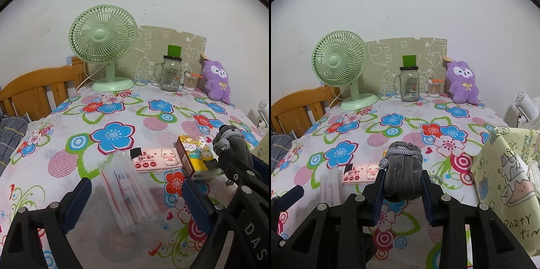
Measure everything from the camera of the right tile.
Query: Let me know the depth of the purple plush rabbit at (462,82). Give it in cm. Reply in plain English.
Result: The range from the camera to the purple plush rabbit at (462,82) is 45.2 centimetres.
Query: Range to the point at (334,146)? Give it in cm. Reply in plain English.
Result: Relative to the camera, the point at (334,146) sits at a depth of 28.1 centimetres.
Query: Camera-wise, the point at (426,145) or the grey velvet drawstring pouch at (403,171), which is closer? Reply in plain English.
Result: Between the grey velvet drawstring pouch at (403,171) and the point at (426,145), the nearer to the camera turns out to be the grey velvet drawstring pouch at (403,171).
Query: Camera-to-point at (399,246) range? Give it in cm. Reply in plain English.
Result: The scene depth at the point at (399,246) is 10.9 centimetres.
